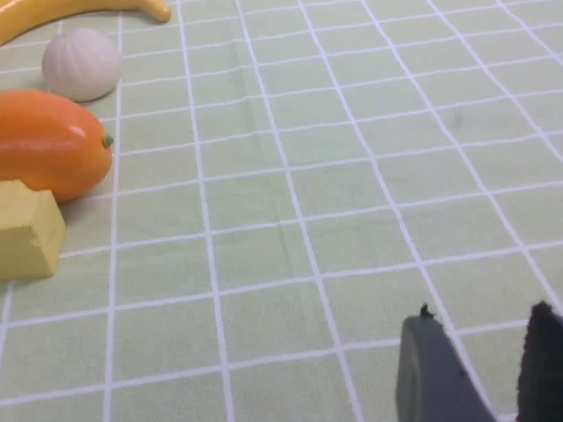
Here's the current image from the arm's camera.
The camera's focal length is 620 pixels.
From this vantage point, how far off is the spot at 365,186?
Somewhere near 34.6 cm.
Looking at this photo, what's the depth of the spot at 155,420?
Somewhere near 24.6 cm.
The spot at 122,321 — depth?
The spot at 122,321 sits about 28.3 cm away.
